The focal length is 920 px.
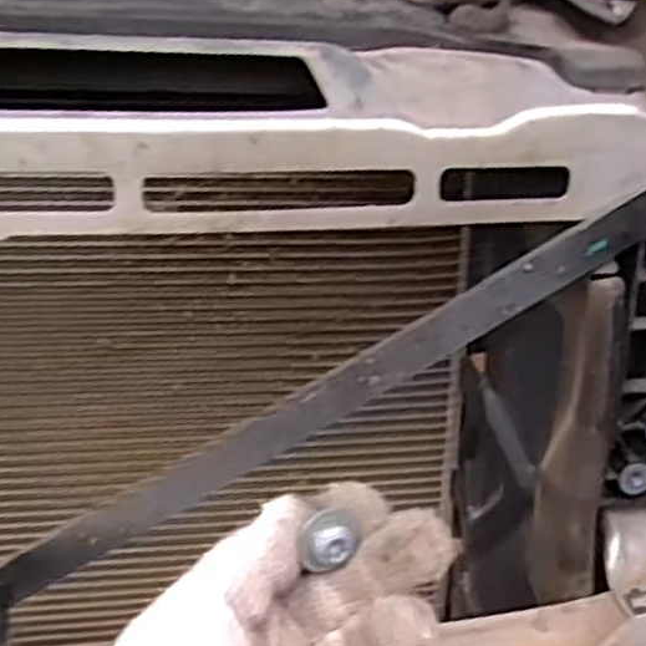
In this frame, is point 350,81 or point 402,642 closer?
point 402,642

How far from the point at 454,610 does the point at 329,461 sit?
0.109m

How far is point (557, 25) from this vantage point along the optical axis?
1.572 ft

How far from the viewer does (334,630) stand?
0.308 metres

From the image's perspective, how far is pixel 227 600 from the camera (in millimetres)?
275

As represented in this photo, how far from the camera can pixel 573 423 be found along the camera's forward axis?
0.438 m

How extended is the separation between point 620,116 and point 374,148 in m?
0.112

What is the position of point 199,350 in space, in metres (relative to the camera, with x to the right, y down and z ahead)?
(-0.066, 0.015, 0.495)

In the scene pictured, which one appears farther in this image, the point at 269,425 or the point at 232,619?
the point at 269,425

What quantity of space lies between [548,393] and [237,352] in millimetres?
167

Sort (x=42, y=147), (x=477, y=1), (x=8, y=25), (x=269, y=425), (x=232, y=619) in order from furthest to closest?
(x=477, y=1) > (x=8, y=25) > (x=269, y=425) > (x=42, y=147) > (x=232, y=619)

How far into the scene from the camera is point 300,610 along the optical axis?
309 mm

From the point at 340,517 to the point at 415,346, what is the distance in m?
0.106

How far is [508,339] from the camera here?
457 millimetres

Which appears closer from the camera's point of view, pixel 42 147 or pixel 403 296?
pixel 42 147

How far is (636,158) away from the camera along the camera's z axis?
1.292ft

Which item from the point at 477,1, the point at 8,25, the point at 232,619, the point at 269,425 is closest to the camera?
the point at 232,619

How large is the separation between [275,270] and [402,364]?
12.5cm

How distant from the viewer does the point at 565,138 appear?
0.387 meters

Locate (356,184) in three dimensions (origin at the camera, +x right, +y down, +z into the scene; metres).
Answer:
(0.018, -0.072, 0.476)

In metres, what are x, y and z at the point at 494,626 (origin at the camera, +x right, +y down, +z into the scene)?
(0.078, 0.138, 0.416)

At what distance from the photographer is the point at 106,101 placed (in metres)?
0.434

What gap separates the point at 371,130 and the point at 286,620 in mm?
189
